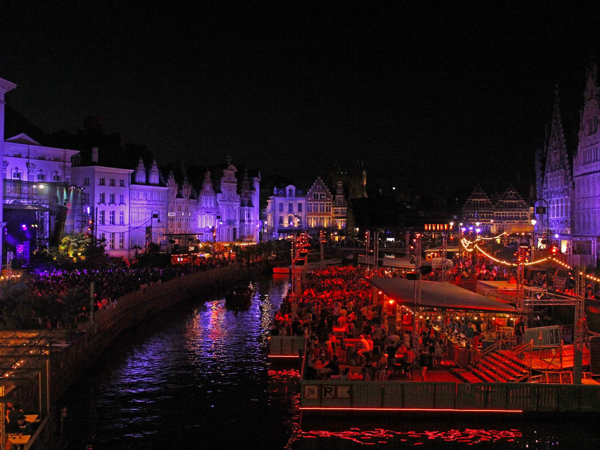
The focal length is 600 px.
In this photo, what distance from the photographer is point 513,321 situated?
24.8m

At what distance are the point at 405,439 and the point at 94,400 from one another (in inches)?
405

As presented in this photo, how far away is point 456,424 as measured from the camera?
1691 centimetres

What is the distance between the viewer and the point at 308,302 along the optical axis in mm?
31647

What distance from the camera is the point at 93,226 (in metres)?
45.5

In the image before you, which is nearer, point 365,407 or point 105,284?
point 365,407

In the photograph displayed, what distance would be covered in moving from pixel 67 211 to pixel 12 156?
7.53 metres

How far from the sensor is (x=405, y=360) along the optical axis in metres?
19.3

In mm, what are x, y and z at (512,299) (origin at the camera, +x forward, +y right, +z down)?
(26801, 9502, 3331)

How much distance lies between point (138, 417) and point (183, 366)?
6.64 meters

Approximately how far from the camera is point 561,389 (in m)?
17.0

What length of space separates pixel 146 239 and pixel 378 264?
25.5 m

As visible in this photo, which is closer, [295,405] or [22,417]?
[22,417]

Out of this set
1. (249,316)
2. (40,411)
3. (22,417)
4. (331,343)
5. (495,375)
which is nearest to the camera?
(22,417)

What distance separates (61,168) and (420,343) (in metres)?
42.1

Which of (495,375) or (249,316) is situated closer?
(495,375)

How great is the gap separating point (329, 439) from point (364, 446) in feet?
3.29

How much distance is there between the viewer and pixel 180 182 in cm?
7348

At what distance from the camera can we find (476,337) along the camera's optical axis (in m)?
20.8

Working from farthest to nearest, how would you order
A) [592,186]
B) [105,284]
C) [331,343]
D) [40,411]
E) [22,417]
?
[592,186], [105,284], [331,343], [40,411], [22,417]

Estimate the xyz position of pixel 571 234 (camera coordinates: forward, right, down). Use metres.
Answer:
(50.05, 22.72, 0.82)

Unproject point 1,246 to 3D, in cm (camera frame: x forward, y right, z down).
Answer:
(2685, -1352, 96)

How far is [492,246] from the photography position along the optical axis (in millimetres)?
61235
